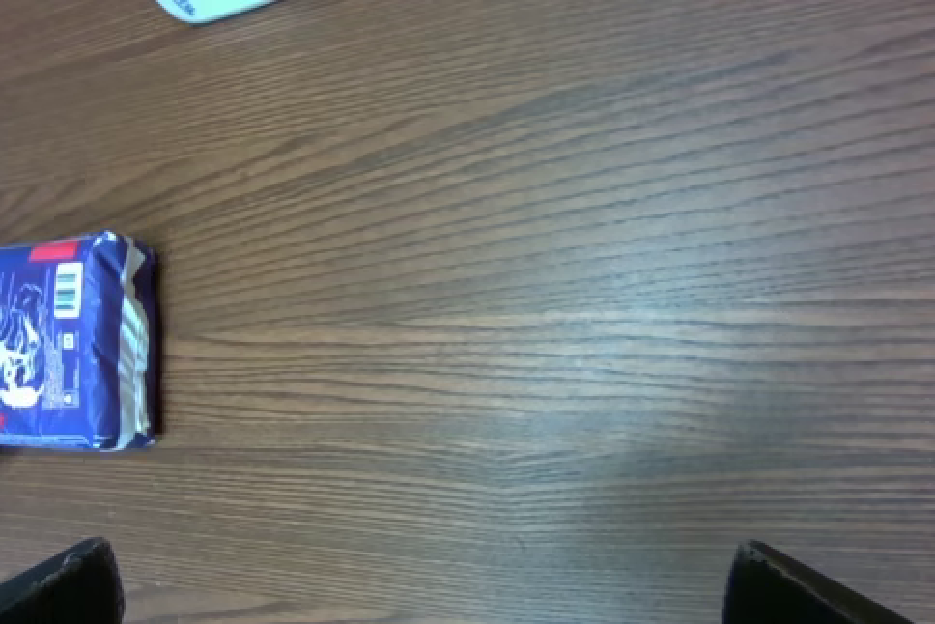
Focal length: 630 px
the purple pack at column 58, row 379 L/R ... Left.
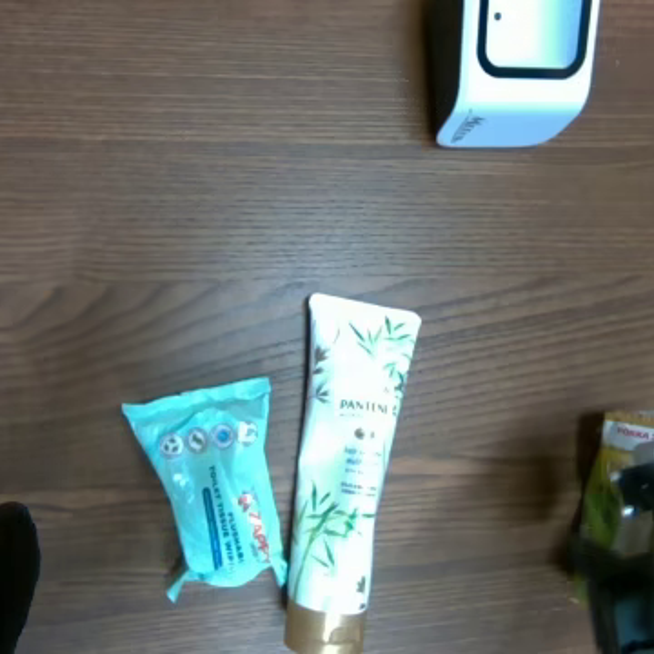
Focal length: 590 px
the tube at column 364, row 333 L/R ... Right.
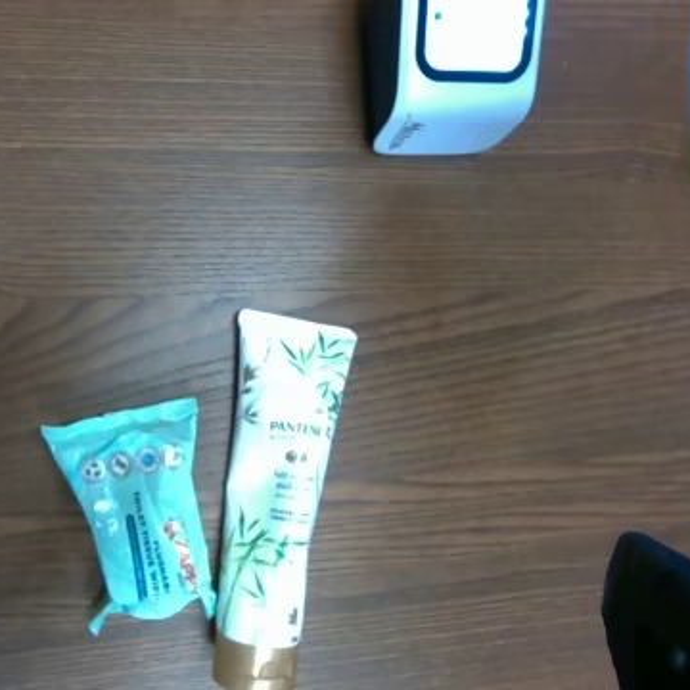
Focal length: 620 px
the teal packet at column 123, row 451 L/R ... Left.
